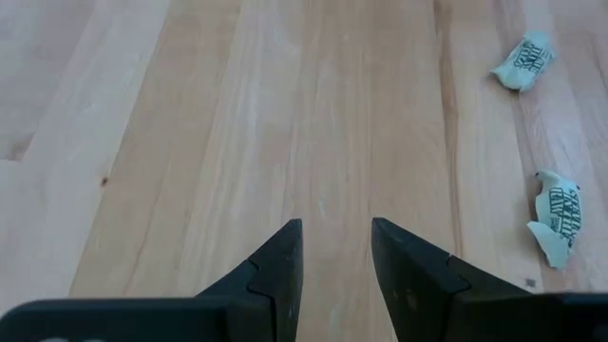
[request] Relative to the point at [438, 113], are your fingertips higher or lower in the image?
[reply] Lower
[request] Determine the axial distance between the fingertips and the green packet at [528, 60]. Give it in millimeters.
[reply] 122 mm
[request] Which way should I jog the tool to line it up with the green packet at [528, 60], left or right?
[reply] Right
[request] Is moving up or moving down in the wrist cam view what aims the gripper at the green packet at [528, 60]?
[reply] Up
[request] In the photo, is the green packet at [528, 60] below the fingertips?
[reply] No
